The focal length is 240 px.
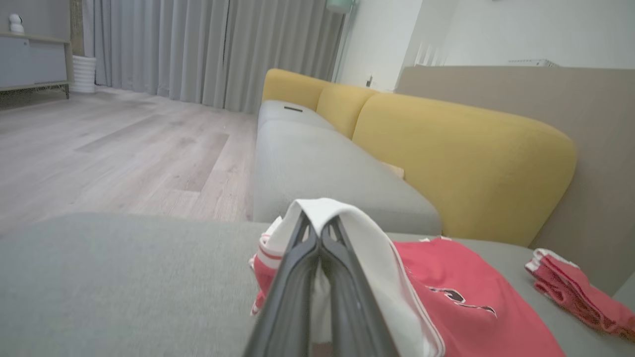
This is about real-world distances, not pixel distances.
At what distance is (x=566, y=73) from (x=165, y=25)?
12.546ft

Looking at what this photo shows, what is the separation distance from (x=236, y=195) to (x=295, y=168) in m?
0.599

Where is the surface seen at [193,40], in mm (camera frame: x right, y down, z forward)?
(-1581, -1903, 3023)

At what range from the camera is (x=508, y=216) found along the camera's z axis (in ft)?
2.377

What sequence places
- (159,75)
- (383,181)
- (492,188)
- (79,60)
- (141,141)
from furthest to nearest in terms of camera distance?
1. (159,75)
2. (79,60)
3. (141,141)
4. (383,181)
5. (492,188)

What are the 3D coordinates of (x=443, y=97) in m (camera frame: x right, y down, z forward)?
(0.712, -0.524, 1.357)

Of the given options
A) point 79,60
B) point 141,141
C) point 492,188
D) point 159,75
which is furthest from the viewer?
point 159,75

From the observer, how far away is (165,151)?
1545 millimetres

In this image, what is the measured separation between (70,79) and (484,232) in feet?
10.796

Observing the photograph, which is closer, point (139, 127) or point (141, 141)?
point (141, 141)

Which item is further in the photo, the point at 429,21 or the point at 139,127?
the point at 139,127

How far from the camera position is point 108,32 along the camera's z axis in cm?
279.3

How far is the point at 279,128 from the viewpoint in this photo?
1270mm

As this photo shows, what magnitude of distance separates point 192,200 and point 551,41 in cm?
180.7

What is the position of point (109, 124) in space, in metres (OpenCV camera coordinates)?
(-1.561, -0.492, 1.760)

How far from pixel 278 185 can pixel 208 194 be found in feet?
2.193

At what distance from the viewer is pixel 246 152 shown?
191.5 centimetres

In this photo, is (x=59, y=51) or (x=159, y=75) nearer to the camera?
(x=59, y=51)

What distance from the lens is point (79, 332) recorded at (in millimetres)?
196

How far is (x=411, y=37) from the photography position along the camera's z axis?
66.81 inches

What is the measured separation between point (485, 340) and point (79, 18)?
12.004 ft

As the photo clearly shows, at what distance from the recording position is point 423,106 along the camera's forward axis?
1081 millimetres

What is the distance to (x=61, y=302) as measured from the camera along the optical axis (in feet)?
0.712
